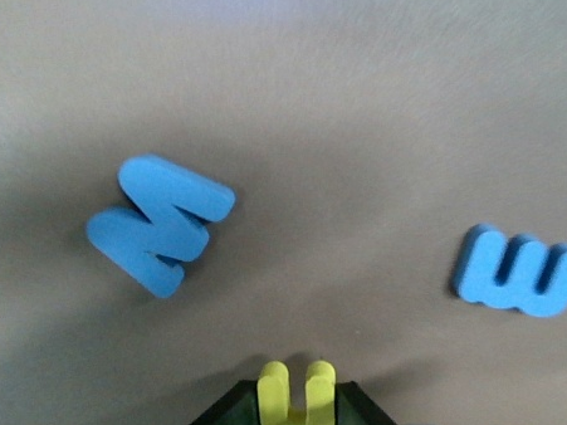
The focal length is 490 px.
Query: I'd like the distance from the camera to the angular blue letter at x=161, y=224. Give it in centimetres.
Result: 14.5 centimetres
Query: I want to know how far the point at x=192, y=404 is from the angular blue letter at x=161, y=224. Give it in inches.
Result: 2.7 inches
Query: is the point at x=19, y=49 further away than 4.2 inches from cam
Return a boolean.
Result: True
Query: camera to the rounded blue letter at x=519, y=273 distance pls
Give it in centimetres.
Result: 14.5 centimetres
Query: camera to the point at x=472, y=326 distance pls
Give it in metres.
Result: 0.158 metres
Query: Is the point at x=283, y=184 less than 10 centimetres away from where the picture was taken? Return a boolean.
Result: False
